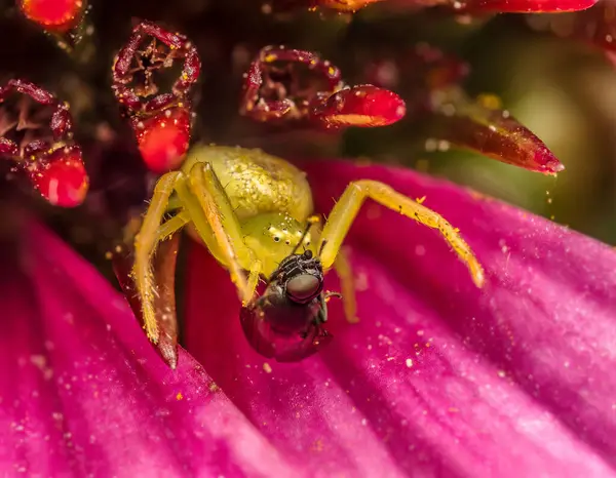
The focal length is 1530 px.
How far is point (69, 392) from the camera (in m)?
0.053
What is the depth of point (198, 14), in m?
0.061
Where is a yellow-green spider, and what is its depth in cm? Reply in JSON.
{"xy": [268, 240], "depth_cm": 5.5}
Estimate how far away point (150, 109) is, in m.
0.055
